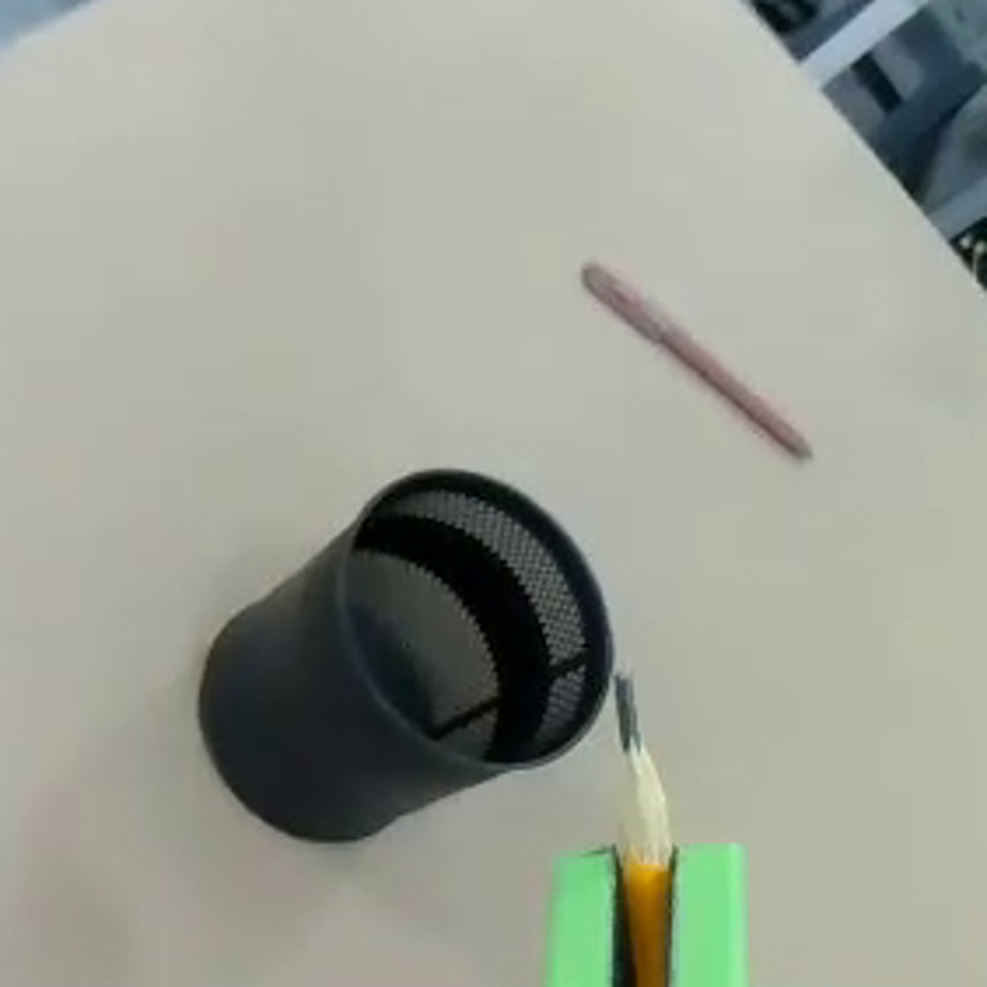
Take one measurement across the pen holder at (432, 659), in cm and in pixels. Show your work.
Actual size ≈ 12.4 cm
Edge pixels: (251, 809), (569, 540)
Size in pixels = √((569 − 251)² + (809 − 540)²) = 417 px
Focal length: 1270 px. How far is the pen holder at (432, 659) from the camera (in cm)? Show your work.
Distance from the camera = focal length × actual size ÷ size in pixels = 1270 × 12.4 ÷ 417 = 37.8 cm
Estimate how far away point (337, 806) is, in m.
0.349
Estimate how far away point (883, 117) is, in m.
2.490
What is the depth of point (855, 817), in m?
0.538
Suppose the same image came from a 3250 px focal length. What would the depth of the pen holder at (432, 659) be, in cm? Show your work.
Distance from the camera = focal length × actual size ÷ size in pixels = 3250 × 12.4 ÷ 417 = 96.6 cm
